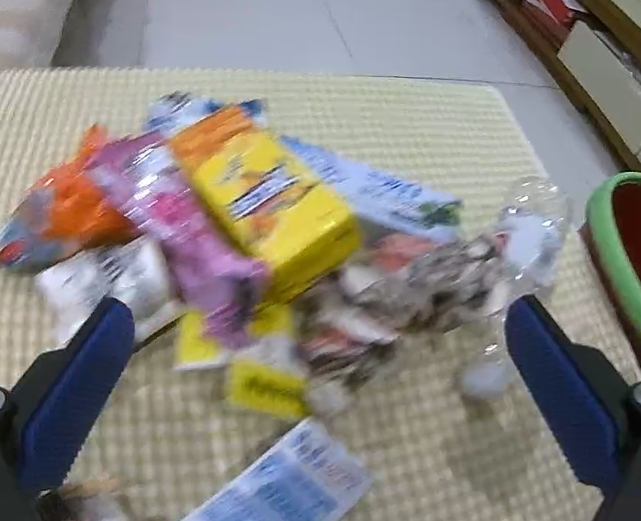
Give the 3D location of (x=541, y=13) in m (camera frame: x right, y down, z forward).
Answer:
(0.833, -0.876, 1.383)

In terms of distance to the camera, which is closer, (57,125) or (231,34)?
(57,125)

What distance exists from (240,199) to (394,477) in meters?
0.18

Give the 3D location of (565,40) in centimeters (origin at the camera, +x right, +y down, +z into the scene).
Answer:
(87.3, -73.2, 131.6)

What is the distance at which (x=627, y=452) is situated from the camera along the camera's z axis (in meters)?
0.06

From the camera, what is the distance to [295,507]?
199 millimetres

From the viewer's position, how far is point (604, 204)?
0.38 m

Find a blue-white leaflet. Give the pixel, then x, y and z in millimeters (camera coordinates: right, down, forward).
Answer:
(261, 517), at (-27, 124, 193)

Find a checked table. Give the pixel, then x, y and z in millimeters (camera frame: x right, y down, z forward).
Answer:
(400, 510), at (45, 148, 238)

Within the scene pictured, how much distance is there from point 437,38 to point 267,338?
1.44 metres

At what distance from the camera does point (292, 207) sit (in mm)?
234

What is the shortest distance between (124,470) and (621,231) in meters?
0.55

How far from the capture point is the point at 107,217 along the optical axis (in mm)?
239

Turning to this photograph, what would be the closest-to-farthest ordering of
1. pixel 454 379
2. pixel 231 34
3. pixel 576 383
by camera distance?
pixel 576 383
pixel 454 379
pixel 231 34

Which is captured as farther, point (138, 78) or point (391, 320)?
point (138, 78)

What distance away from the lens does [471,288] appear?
0.889 ft

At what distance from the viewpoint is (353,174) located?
31.2 cm

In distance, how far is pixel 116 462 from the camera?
21.9cm

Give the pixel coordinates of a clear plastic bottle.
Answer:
[527,247]

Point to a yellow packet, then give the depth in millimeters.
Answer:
(276, 198), 238 millimeters

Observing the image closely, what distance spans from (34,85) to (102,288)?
0.25 meters
